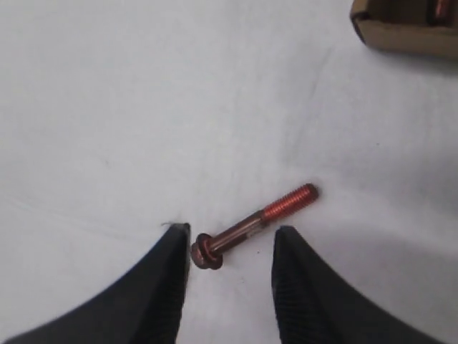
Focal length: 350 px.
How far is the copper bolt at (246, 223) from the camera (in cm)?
18.5
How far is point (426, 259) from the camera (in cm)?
15.6
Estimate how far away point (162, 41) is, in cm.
20.6
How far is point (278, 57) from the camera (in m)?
0.178
